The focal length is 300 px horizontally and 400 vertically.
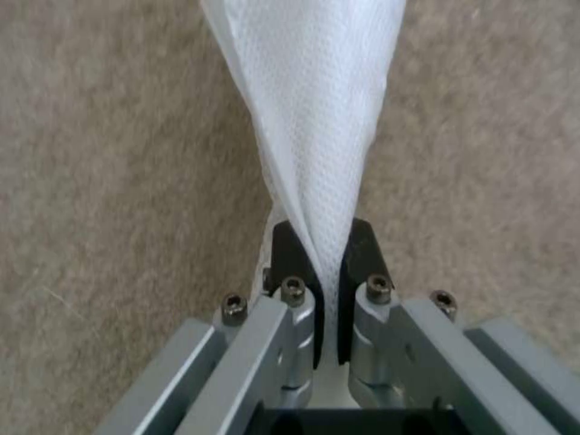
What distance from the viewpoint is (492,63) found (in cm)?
15.6

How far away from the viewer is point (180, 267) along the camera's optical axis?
0.14 meters

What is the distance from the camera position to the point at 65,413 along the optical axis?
127mm

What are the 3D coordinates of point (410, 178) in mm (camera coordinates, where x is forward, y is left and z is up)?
(146, -59, 15)

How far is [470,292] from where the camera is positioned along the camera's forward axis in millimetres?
141

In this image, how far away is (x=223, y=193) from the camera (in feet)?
0.46

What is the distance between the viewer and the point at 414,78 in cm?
15.3

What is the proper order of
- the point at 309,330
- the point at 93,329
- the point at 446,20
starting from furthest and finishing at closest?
the point at 446,20
the point at 93,329
the point at 309,330

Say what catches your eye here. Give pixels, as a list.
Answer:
- folded slipper (314, 121)

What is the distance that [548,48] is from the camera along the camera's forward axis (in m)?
0.16

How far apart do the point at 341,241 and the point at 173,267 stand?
0.08 m

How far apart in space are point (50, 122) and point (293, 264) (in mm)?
132

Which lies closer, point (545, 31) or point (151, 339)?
point (151, 339)

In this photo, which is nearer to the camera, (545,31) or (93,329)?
(93,329)

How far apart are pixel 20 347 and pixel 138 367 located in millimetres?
52

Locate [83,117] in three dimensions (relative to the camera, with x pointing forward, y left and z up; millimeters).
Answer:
(143, 102, 37)

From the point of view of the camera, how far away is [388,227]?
143 millimetres

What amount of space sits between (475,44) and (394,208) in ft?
0.27
